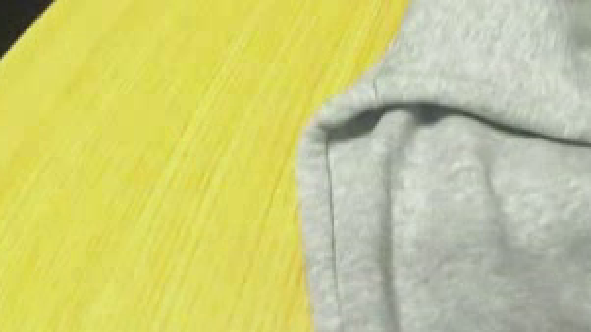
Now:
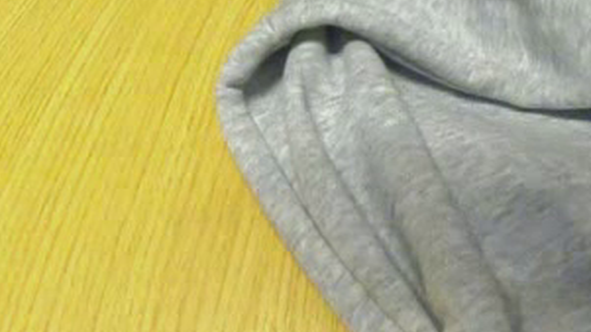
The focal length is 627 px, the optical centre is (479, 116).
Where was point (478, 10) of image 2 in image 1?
[573, 60]
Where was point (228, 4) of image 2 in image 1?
[336, 66]
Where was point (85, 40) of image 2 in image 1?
[197, 99]
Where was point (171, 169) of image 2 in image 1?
[290, 225]
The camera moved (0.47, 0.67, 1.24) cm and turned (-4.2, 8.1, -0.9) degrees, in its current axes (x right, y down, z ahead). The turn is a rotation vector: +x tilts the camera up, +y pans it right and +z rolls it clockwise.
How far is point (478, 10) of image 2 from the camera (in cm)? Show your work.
Same point in image 1: (573, 60)
Lens distortion: too large to triangulate
Estimated depth: about 21.8 cm
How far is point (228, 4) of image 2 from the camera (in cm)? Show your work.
Same point in image 1: (336, 66)
Lens distortion: too large to triangulate
Estimated depth: about 23.1 cm
